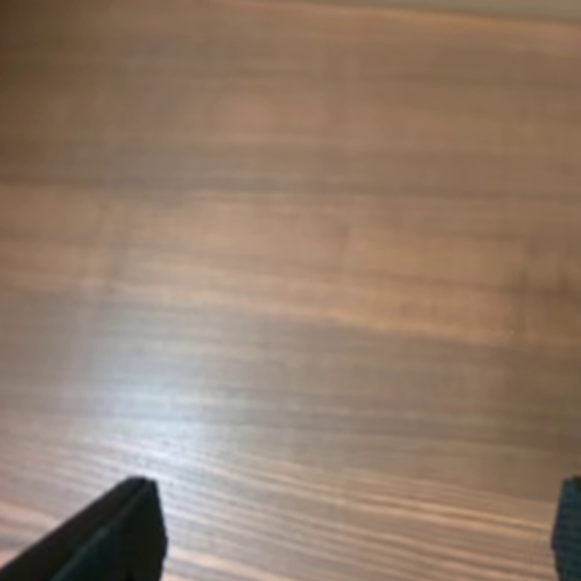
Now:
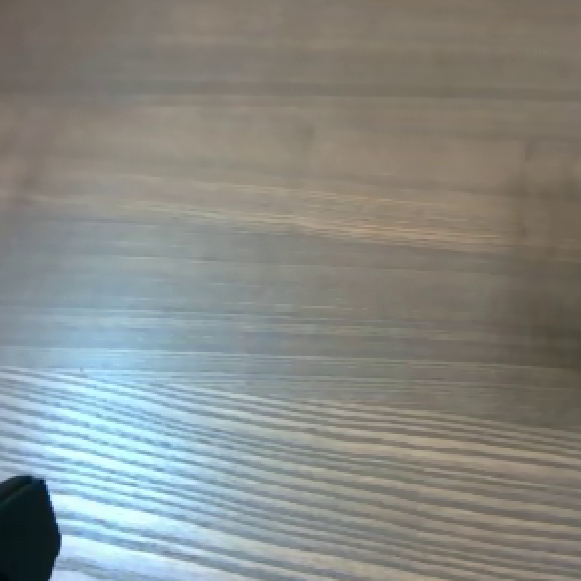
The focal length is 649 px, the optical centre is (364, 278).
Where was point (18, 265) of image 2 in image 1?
[111, 348]
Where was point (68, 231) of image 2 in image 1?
[149, 319]
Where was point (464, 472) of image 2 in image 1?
[462, 533]
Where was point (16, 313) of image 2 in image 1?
[112, 390]
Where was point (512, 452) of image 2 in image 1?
[500, 518]
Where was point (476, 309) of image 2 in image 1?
[478, 396]
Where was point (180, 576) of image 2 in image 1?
out of view
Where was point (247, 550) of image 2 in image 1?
out of view
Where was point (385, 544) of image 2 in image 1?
out of view
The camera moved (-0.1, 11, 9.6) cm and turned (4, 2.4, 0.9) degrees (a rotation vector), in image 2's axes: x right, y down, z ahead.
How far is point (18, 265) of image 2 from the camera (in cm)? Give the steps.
Match in image 1: (111, 348)
Lens distortion: small
Corrected for the turn = (111, 348) rotated by (-4, -2.4, -0.9) degrees = (78, 400)
Shift in y = 400 − 265 = 135 px
Pixels from centre = 400 − 278 = 122 px
Depth = (focal length × move down − pixels from centre × move ahead) / shift = (649 × 11 − 122 × 9.6) / 135 = (7139 − 1171.2) / 135 = 5967.8 / 135 = 44.2 cm
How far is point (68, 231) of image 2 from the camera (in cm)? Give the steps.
Match in image 1: (149, 319)
Lens distortion: small
Corrected for the turn = (149, 319) rotated by (-4, -2.4, -0.9) degrees = (118, 369)
Shift in y = 369 − 231 = 138 px
Pixels from centre = 369 − 278 = 91 px
Depth = (focal length × move down − pixels from centre × move ahead) / shift = (649 × 11 − 91 × 9.6) / 138 = (7139 − 873.6) / 138 = 6265.4 / 138 = 45.4 cm
